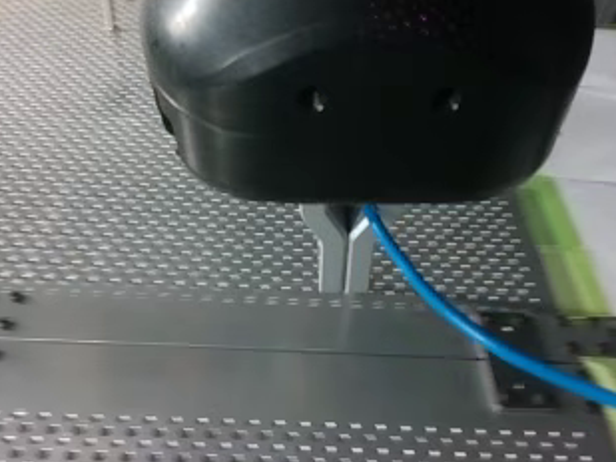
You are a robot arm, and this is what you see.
Please estimate how far point 88,293 lies from point 94,255. Answer in inches. A rough figure will do.
=> 2
From the camera's point of view, which is nearer: point 148,397 or point 2,36?
=> point 148,397
Of point 547,208 and point 130,271, which one is farther from the camera?
=> point 547,208
Guess how far point 377,271 is from the lens. Answer in inches. A rough figure will do.
=> 23
Depth of point 94,255 from the viewer in inches? A rough figure will do.
=> 23
Point 377,271 to point 2,36, how far in inches? A rough figure will do.
=> 26
